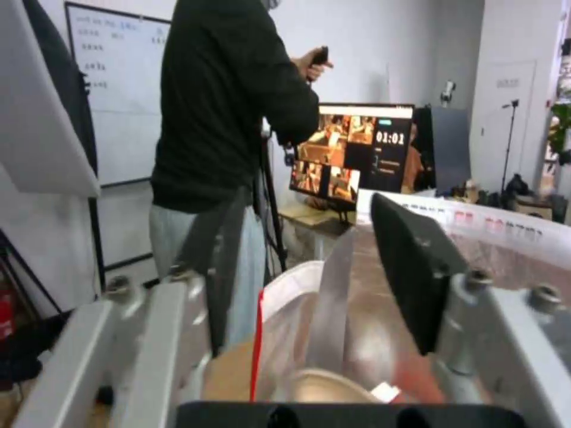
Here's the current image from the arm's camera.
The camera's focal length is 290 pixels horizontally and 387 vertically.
(1) Please compute the straight-line distance between the surface at (123, 176) and the surface at (46, 134).
Solution: 1.2 m.
(2) Please compute the straight-line distance between the surface at (360, 40) and the surface at (525, 270).
Solution: 4.4 m.
(3) Please compute the straight-line distance between the surface at (363, 56) and the surface at (520, 75).
Solution: 2.3 m.
(4) Which is the far one, the surface at (360, 40) or the surface at (525, 270)?
Solution: The surface at (360, 40).
(5) From where this photo was taken, how far away is the surface at (520, 75)?
Solution: 4.2 m.
